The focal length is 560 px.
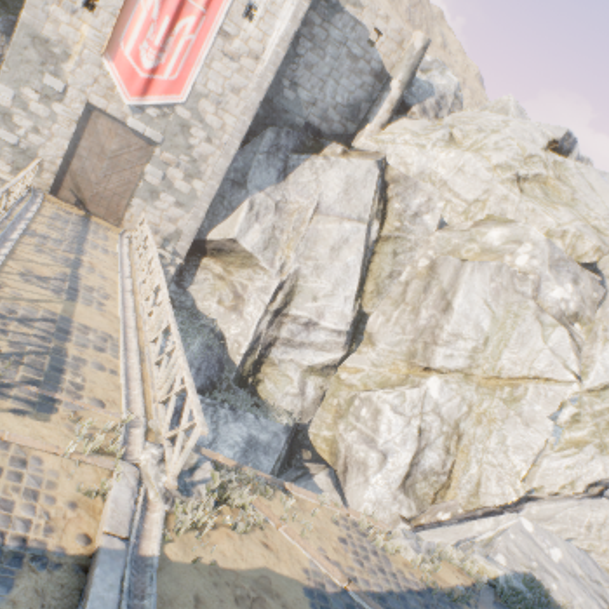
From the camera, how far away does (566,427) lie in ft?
66.6

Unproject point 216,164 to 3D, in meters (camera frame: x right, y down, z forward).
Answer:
(-3.81, -5.92, 24.92)

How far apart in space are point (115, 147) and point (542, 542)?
21144 millimetres

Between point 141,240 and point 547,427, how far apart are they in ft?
54.8

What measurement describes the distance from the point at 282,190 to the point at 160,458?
20395mm

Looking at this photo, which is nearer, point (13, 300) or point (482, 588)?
point (482, 588)

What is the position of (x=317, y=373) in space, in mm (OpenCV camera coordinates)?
(605, 3253, 25300)

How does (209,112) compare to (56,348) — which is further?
(209,112)

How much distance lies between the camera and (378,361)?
24802 mm

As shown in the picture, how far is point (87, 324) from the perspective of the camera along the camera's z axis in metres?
12.7

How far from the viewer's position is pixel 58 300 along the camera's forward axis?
43.2 feet

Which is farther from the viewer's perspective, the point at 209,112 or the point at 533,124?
the point at 533,124

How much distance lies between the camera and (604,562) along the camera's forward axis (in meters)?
15.1

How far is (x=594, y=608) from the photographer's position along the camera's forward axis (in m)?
12.1

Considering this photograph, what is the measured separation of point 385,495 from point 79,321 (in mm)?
13594

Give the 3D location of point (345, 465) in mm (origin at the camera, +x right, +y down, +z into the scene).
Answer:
(1705, 6752, 22512)

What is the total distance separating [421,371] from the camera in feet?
76.6

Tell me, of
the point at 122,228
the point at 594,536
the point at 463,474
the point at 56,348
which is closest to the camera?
the point at 56,348

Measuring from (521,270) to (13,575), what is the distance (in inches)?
898

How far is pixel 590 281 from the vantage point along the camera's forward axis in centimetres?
2424

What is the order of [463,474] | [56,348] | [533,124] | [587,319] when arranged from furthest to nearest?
1. [533,124]
2. [587,319]
3. [463,474]
4. [56,348]

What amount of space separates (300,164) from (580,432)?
1720 centimetres

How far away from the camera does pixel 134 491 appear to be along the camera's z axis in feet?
25.4
